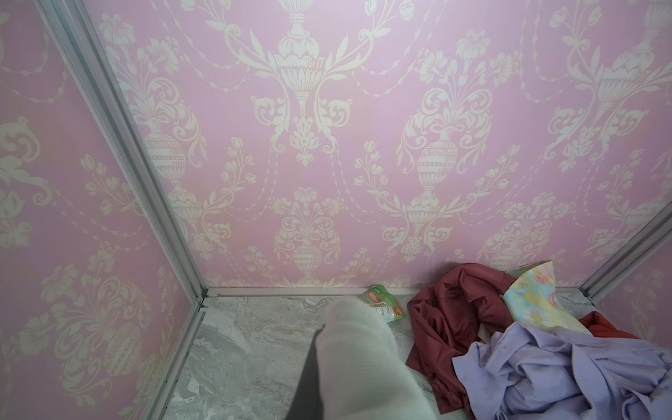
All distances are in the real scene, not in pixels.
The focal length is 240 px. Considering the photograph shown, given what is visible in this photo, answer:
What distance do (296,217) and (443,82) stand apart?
1.290 ft

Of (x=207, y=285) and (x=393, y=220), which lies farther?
(x=207, y=285)

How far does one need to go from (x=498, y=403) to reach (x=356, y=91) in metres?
0.61

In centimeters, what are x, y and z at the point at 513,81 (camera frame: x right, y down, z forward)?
(31.2, -20.1, 40.7)

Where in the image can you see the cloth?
(356, 356)

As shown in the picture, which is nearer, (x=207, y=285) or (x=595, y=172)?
(x=595, y=172)

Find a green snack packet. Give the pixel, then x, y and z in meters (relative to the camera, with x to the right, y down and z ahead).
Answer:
[383, 305], at (0.134, 0.249, 0.630)

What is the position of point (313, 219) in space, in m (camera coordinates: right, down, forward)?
(-0.049, 0.030, 0.574)

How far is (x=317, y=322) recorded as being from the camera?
2.043 feet

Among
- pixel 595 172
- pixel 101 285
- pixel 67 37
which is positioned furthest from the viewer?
pixel 595 172

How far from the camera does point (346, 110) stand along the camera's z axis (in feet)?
1.42

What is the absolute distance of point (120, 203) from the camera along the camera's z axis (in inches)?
17.50

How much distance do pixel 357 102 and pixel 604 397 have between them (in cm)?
65.4

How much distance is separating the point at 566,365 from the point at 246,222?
70.8 centimetres

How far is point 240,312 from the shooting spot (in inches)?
25.12

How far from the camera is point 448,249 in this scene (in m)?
0.64

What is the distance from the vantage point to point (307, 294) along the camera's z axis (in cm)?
68.7

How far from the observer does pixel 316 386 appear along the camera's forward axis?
0.07 m

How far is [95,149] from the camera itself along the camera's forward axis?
394mm
